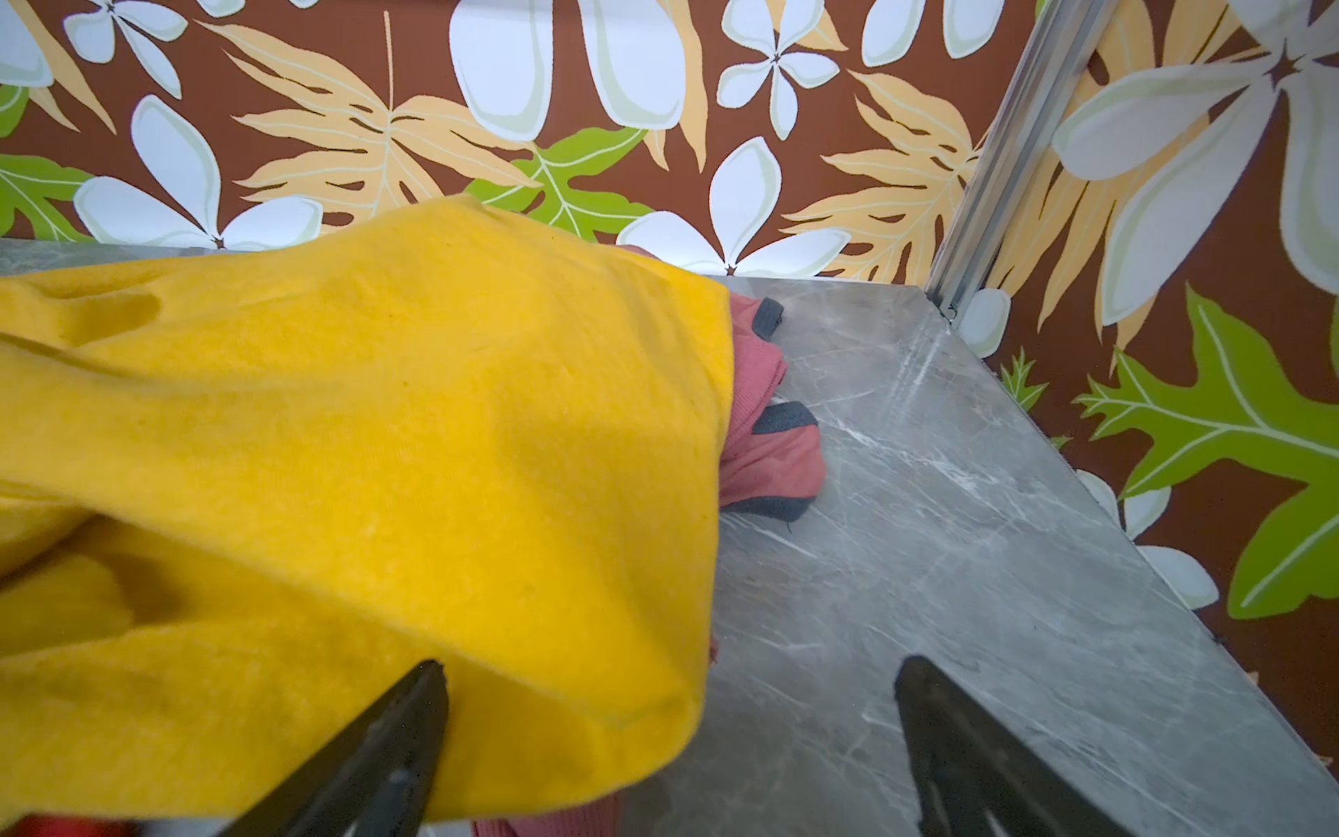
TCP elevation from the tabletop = 0.095 m
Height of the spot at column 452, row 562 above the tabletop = 0.123 m
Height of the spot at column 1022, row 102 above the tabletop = 0.142 m
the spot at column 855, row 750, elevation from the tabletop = 0.000 m
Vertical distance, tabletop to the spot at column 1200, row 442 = 0.024 m
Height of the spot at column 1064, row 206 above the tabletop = 0.087 m
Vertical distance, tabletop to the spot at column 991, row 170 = 0.094 m
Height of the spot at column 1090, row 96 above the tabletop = 0.152 m
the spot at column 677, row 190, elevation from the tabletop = 0.056 m
